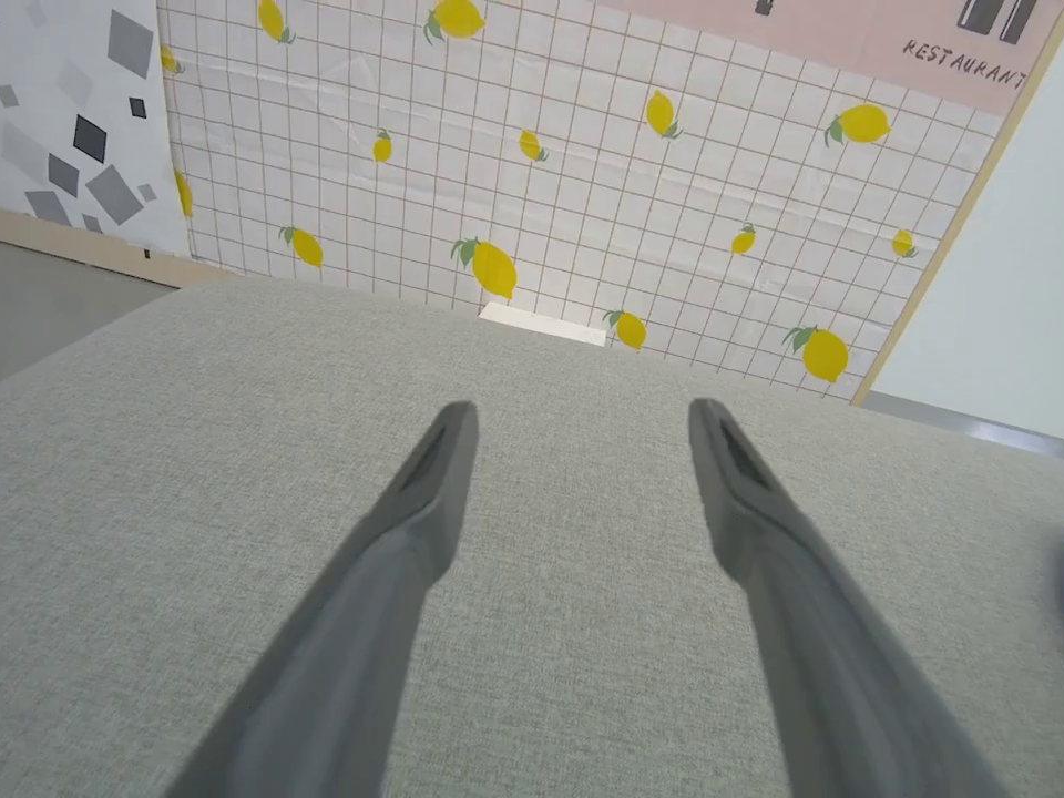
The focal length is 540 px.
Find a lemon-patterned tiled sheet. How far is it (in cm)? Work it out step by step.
Pixel: (566, 159)
Edges: (169, 85), (934, 247)
Apparent size = √((934 - 169)² + (247 - 85)²) = 782 px
Actual size ≈ 121.7 cm
Depth = focal length × actual size / apparent size = 540 × 121.7 / 782 = 84.0 cm
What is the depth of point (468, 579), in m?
0.220
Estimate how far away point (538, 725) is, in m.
0.179
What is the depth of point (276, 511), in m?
0.233
